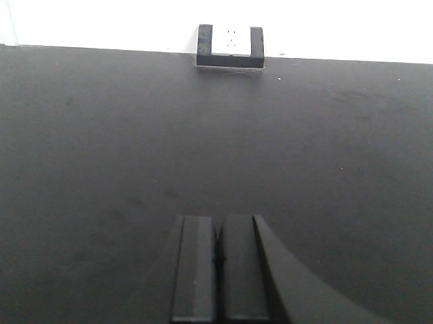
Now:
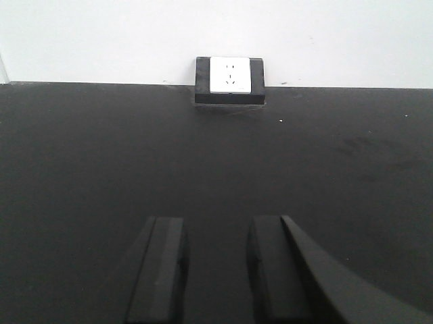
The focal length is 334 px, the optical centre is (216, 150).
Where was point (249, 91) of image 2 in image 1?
[249, 54]
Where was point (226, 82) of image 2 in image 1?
[228, 45]
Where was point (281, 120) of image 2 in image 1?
[279, 78]
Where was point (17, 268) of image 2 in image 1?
[25, 164]
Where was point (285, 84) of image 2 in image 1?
[284, 54]
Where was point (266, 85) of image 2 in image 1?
[265, 53]
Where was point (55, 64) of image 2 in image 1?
[64, 28]
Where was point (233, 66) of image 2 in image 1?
[234, 32]
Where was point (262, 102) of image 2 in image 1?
[261, 66]
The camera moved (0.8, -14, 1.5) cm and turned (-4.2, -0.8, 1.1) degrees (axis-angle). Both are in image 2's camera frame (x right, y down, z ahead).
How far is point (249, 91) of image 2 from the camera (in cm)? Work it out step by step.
In image 1: (249, 54)
Lens distortion: small
With the camera's turn undone = (249, 54) rotated by (4.2, 0.8, -1.1) degrees = (252, 26)
Shift in y = 26 - 91 = -65 px
Pixels from centre = 26 - 150 = -124 px
Depth = (focal length * move down - pixels from centre * move ahead) / shift = (334 * (-14) - (-124) * 1.5) / (-65) = (-4676 - (-186)) / (-65) = -4490 / (-65) = 69.1 cm
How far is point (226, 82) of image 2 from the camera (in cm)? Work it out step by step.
In image 1: (228, 45)
Lens distortion: small
With the camera's turn undone = (228, 45) rotated by (4.2, 0.8, -1.1) degrees = (231, 17)
Shift in y = 17 - 82 = -65 px
Pixels from centre = 17 - 150 = -133 px
Depth = (focal length * move down - pixels from centre * move ahead) / shift = (334 * (-14) - (-133) * 1.5) / (-65) = (-4676 - (-199.5)) / (-65) = -4476.5 / (-65) = 68.9 cm
